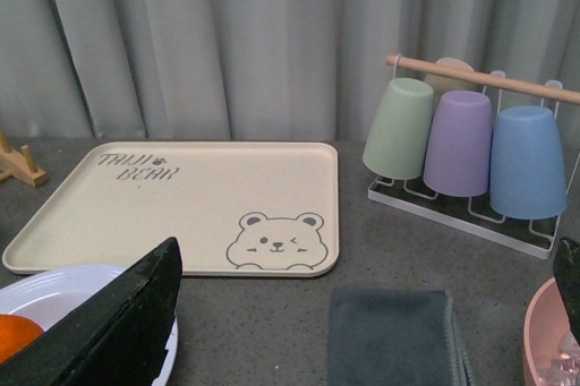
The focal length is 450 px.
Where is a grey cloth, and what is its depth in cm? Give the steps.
Location: (398, 360)
Edges: (329, 351), (465, 351)
Apparent span = 465 - 329 = 136 px
True span ≈ 12.1 cm
Depth = focal length × true span / apparent span = 450 × 12.1 / 136 = 40.0 cm
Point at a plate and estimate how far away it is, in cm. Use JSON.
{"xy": [45, 296], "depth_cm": 43.5}
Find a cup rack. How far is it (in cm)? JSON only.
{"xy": [471, 215], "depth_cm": 56.3}
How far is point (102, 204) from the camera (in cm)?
60.5
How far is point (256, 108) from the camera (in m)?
0.729
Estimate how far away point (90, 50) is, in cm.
66.5
